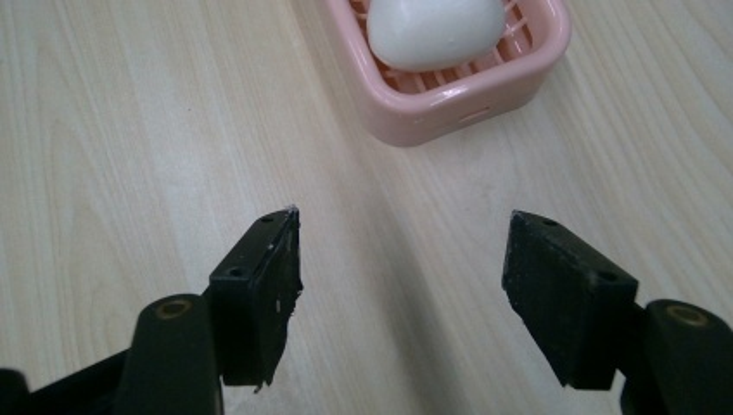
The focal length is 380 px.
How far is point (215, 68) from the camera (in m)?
0.18
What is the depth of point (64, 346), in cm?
15.8
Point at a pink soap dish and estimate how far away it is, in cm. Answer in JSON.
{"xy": [415, 106], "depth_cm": 13.8}
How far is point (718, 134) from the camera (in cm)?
16.6
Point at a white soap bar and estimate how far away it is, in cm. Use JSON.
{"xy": [429, 33], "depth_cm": 13.2}
